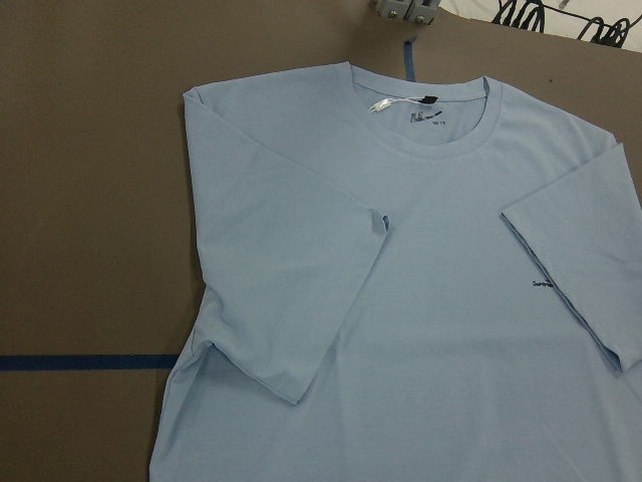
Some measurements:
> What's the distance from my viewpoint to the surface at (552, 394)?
15.5 in
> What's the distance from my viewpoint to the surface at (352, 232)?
16.1 in
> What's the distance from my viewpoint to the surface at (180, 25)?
17.7 in
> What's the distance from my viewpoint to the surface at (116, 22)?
17.1 in
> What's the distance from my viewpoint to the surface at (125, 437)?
12.1 in
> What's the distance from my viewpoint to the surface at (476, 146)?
19.1 in
